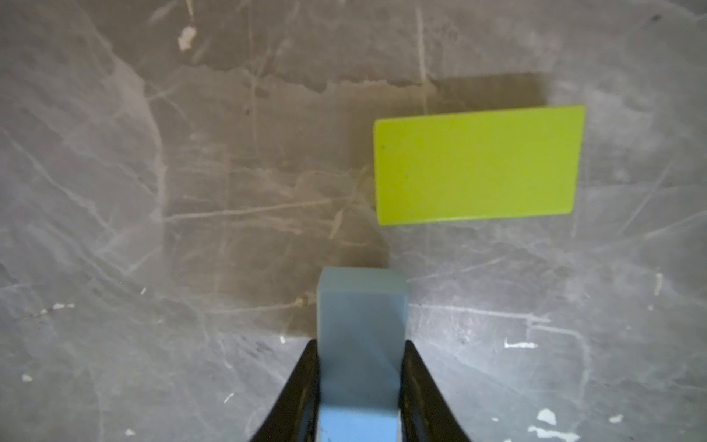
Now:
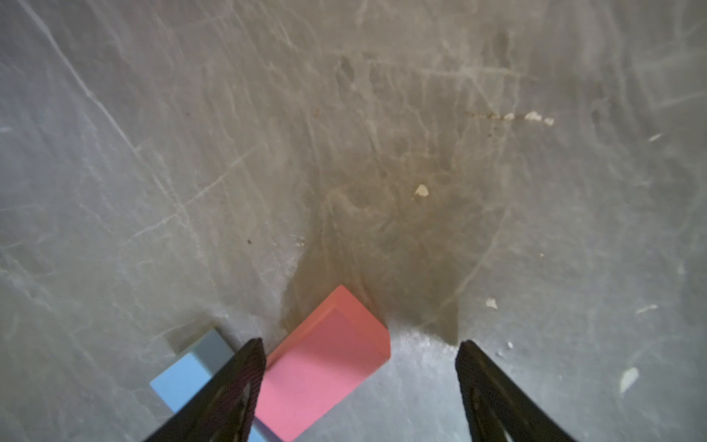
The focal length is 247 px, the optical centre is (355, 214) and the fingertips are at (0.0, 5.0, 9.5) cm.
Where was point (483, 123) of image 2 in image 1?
[30, 322]
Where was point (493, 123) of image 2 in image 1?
[36, 319]
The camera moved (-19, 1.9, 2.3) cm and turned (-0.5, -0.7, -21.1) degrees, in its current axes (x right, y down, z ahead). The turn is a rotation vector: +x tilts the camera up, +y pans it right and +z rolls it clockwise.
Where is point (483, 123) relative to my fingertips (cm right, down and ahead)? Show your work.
Same point in image 1: (30, 322)
Lens distortion: small
With the camera's turn undone = (30, 322) rotated by (0.5, 0.7, 21.1) degrees = (22, 197)
Parallax in x = 22 - 483 = -461 px
Pixels from centre = 22 - 355 = -333 px
Depth = (focal length * move right - pixels from centre * move ahead) / parallax = (247 * (-19) - (-333) * 2.3) / (-461) = (-4693 - (-765.9)) / (-461) = -3927.1 / (-461) = 8.5 cm
Right of the camera: about 4.4 cm
Down from the camera: about -2.9 cm
Offset = (right, down, depth) - fingertips = (4.4, -2.9, 8.5) - (0.0, 5.0, 9.5) = (4.4, -7.9, -1.0) cm
If I closed now, would that point be between the fingertips? no
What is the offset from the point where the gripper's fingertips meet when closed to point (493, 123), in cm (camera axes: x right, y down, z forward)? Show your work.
Same point in image 1: (36, 319)
Lens distortion: small
With the camera's turn undone = (36, 319) rotated by (0.5, 0.7, 21.1) degrees = (29, 196)
Parallax in x = 29 - 493 = -464 px
Pixels from centre = 29 - 355 = -326 px
Depth = (focal length * move right - pixels from centre * move ahead) / parallax = (247 * (-19) - (-326) * 2.3) / (-464) = (-4693 - (-749.8)) / (-464) = -3943.2 / (-464) = 8.5 cm
Right of the camera: about 4.7 cm
Down from the camera: about -2.9 cm
Offset = (right, down, depth) - fingertips = (4.7, -2.9, 8.5) - (0.0, 5.0, 9.5) = (4.7, -7.9, -1.0) cm
If I closed now, would that point be between the fingertips? no
